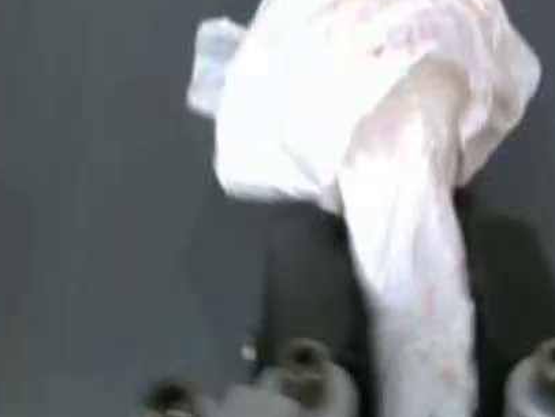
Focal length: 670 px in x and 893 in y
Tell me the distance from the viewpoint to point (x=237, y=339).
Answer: 4.3 inches
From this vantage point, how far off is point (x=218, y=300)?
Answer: 4.3 inches
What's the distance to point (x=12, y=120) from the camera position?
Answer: 4.8 inches
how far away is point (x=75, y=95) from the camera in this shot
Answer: 4.8 inches
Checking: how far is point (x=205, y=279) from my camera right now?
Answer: 4.4 inches
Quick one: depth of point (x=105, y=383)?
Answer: 4.2 inches
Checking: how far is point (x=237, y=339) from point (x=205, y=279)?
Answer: 0.4 inches
